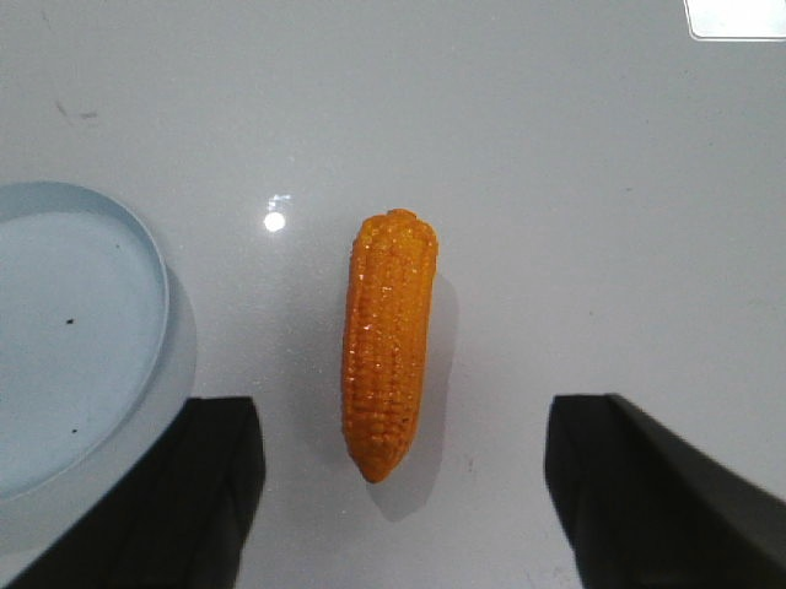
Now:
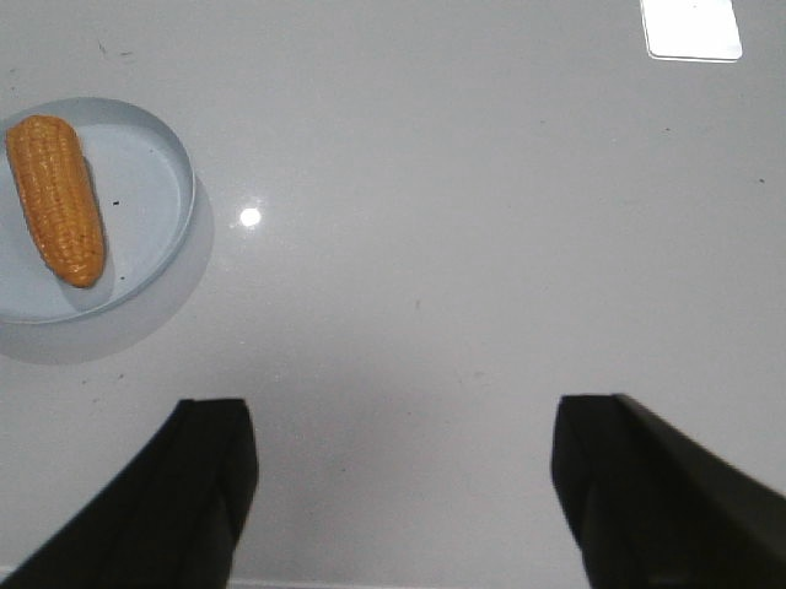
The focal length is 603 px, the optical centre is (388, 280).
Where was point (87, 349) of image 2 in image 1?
[28, 532]
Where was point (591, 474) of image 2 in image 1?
on the gripper
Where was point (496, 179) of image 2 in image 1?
[565, 273]
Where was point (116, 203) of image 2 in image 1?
[70, 321]
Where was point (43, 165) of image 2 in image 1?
out of view
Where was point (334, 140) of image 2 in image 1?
[349, 223]
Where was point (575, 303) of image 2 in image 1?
hidden
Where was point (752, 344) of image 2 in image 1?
out of view
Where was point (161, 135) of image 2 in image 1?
[128, 226]
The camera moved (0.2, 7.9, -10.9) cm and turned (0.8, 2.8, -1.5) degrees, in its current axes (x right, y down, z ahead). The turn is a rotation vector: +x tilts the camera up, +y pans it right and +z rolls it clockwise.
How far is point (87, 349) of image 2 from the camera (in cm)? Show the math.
Match in image 1: (28, 532)
Lens distortion: small
With the camera's turn undone = (28, 532) rotated by (-0.8, -2.8, 1.5) degrees = (-22, 540)
Shift in y = 540 - 349 = 191 px
Pixels from centre = 540 - 280 = 260 px
Depth = (focal length · move down - pixels from centre · move ahead) / shift = (603 · 7.9 - 260 · (-10.9)) / 191 = (4763.7 - (-2834)) / 191 = 7597.7 / 191 = 39.8 cm
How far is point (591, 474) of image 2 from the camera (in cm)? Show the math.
Match in image 1: it moves with the camera, so can't triangulate
Depth by eye ≈ 9.2 cm
